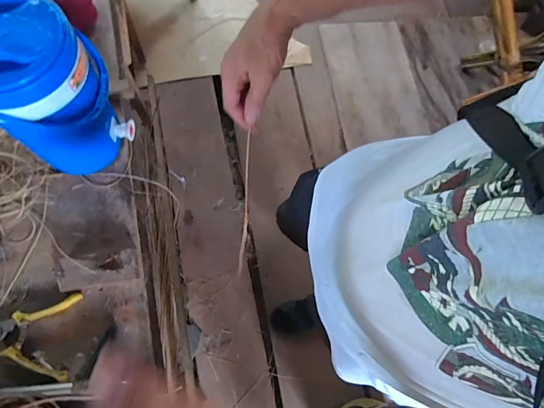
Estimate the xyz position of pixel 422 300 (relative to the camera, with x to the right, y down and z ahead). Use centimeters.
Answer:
(12.1, 7.9, 28.5)

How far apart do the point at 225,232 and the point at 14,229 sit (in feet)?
2.533

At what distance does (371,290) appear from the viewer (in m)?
0.325

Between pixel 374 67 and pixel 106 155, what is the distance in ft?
4.130

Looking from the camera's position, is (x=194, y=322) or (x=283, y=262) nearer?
(x=194, y=322)

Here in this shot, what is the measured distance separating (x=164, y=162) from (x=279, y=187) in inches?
18.42

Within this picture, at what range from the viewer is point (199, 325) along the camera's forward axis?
1.206 meters

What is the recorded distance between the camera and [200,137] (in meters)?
1.411

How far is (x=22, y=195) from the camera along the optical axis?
63.3cm

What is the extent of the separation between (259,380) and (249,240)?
50.3cm

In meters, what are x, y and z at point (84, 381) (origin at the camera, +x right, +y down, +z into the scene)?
(-0.293, 0.277, 0.522)

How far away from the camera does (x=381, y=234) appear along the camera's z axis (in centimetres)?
32.1

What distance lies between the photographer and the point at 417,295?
288 millimetres

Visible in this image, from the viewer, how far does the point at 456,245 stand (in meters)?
0.246

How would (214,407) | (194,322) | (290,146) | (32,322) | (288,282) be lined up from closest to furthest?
(32,322)
(214,407)
(194,322)
(288,282)
(290,146)

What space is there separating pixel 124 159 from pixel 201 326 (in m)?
0.737

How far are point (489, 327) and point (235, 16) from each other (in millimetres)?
1711

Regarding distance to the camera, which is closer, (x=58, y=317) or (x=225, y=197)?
(x=58, y=317)

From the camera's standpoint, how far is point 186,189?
4.467 ft

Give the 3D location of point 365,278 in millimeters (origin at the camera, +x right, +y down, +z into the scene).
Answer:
(89, 72, 334)

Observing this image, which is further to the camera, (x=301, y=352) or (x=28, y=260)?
(x=301, y=352)

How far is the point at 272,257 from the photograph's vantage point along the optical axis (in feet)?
4.444

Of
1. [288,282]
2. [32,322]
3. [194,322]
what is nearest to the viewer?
[32,322]
